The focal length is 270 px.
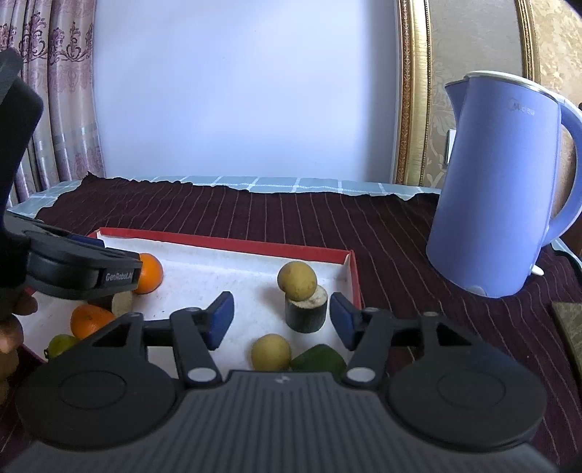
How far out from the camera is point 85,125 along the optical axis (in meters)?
0.93

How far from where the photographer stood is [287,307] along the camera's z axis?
196 millimetres

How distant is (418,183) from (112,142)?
116.0 cm

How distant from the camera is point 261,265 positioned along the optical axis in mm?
269

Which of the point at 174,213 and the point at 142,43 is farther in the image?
the point at 142,43

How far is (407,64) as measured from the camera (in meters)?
0.49

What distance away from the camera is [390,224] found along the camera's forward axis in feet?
1.22

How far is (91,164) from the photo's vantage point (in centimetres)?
101.2

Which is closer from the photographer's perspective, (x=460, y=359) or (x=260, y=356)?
(x=460, y=359)

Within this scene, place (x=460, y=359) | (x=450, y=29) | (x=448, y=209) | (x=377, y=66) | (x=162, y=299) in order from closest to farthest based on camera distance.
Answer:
(x=460, y=359) → (x=162, y=299) → (x=448, y=209) → (x=450, y=29) → (x=377, y=66)

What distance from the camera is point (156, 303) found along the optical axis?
0.748ft

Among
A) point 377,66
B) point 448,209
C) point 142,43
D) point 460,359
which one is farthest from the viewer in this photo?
point 142,43

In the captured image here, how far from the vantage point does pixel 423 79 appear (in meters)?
0.50

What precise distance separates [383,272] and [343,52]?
638mm

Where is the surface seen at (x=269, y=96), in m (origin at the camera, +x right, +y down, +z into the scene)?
(-0.037, -0.396, 0.732)

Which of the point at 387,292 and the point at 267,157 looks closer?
the point at 387,292

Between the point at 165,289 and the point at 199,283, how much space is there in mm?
36

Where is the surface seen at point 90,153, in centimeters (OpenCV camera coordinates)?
(-88.9, -36.0, 99.0)

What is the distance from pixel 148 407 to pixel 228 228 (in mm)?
333

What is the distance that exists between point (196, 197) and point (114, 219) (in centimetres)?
15.7

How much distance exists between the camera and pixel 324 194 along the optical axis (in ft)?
1.51

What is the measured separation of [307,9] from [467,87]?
2.044 ft

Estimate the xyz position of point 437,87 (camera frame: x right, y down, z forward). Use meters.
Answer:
(0.368, -0.340, 0.499)
